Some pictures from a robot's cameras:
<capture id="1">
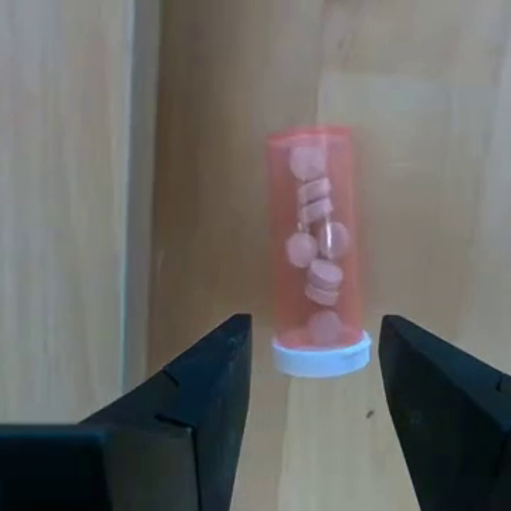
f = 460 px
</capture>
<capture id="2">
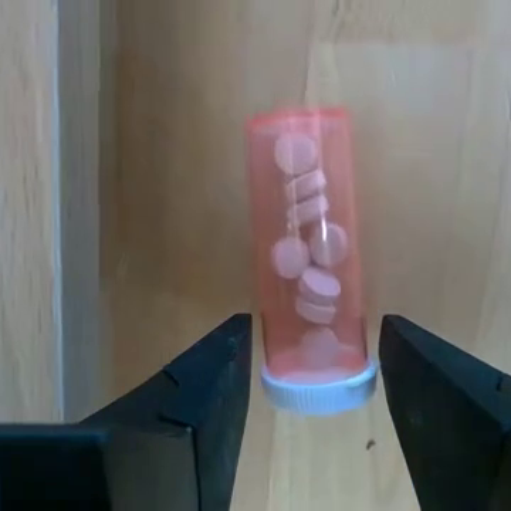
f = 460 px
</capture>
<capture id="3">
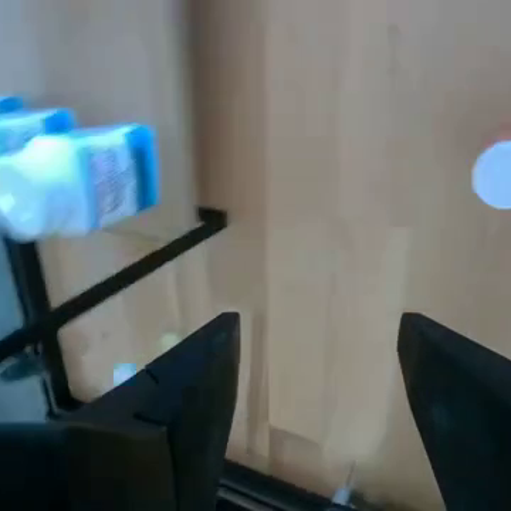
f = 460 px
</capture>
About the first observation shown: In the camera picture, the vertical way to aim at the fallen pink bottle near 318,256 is up.
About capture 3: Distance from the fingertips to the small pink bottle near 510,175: 11.8 centimeters.
